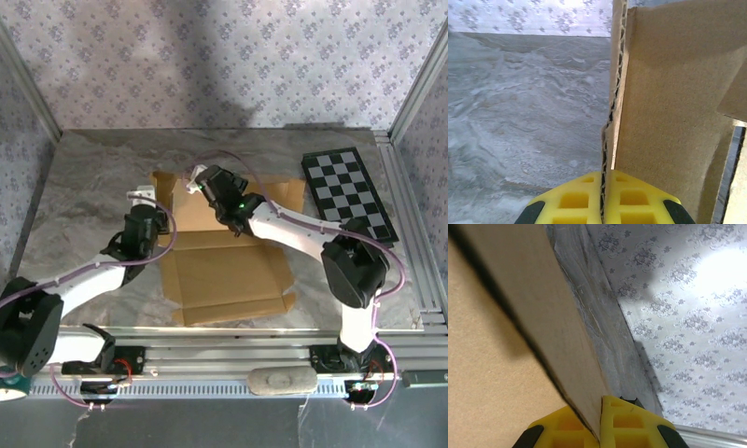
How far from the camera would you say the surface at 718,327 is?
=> The depth is 39.9 cm.
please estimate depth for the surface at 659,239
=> Somewhere near 35.2 cm.
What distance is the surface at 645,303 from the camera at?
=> Close to 44.4 cm.
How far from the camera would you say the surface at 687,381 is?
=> Estimated at 52.4 cm.
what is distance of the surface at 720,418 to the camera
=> Somewhere near 54.8 cm.
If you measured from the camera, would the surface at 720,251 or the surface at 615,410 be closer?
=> Looks like the surface at 615,410.
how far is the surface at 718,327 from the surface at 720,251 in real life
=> approx 15.9 cm
